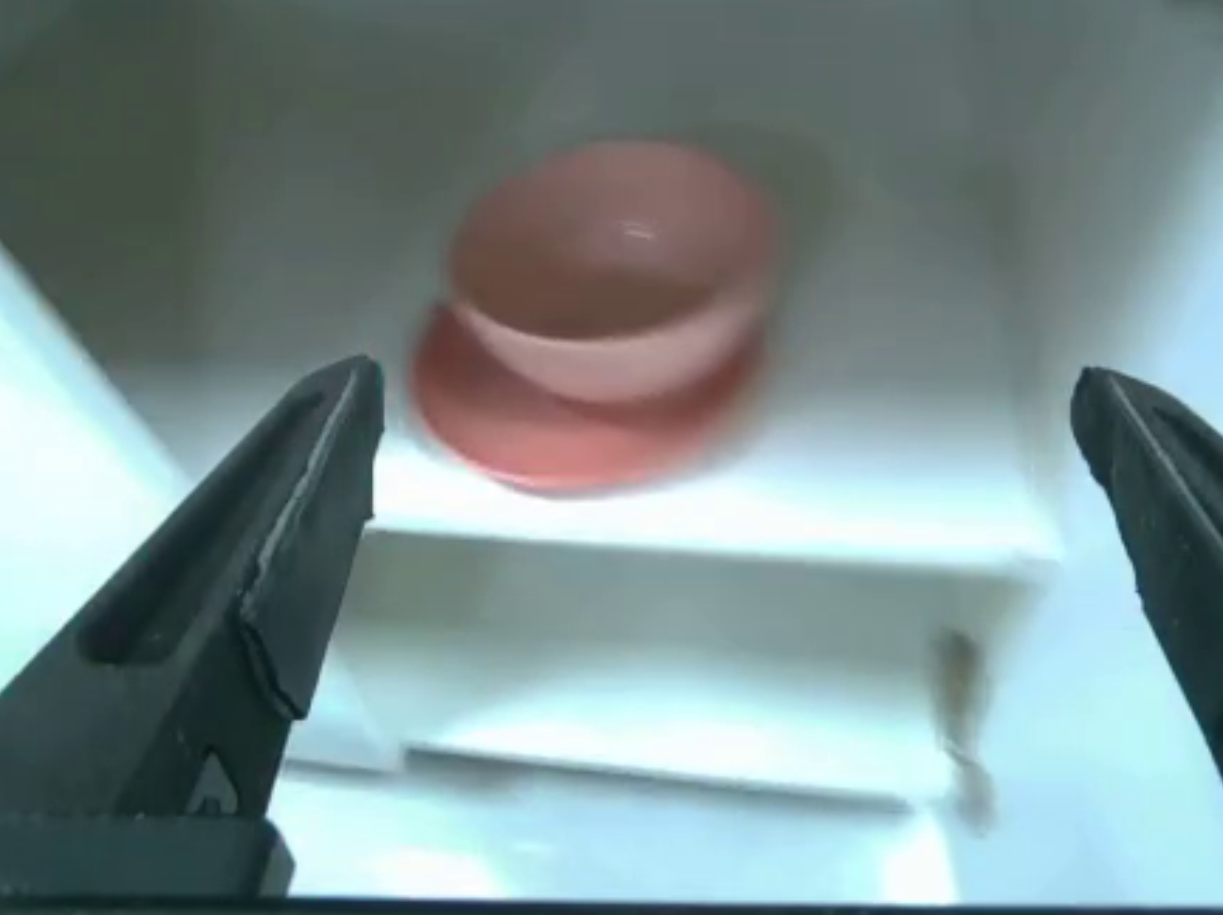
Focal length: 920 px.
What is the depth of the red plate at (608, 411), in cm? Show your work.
Real size ~ 15.5 cm
Opposite edges: (417, 392), (726, 423)
Apparent size = sqrt((726 - 417)**2 + (423 - 392)**2) = 311 px
Depth = focal length * real size / apparent size = 920 * 15.5 / 311 = 45.9 cm
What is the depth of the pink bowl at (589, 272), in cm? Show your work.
Real size ~ 15.0 cm
Opposite edges: (450, 272), (772, 272)
Apparent size = 772 - 450 = 322 px
Depth = focal length * real size / apparent size = 920 * 15.0 / 322 = 42.9 cm
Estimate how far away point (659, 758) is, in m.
0.640
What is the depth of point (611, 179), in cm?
45.9
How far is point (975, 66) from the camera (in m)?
0.611
